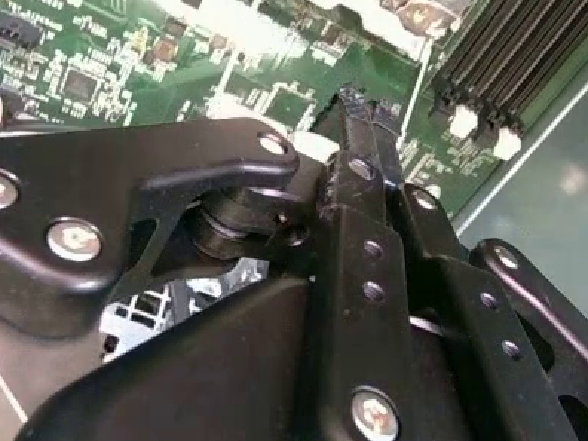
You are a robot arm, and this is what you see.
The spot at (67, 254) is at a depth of 6.9 centimetres.
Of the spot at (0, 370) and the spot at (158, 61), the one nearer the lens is the spot at (0, 370).
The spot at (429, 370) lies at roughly 8.5 centimetres from the camera.
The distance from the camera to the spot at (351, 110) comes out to 15.2 centimetres.
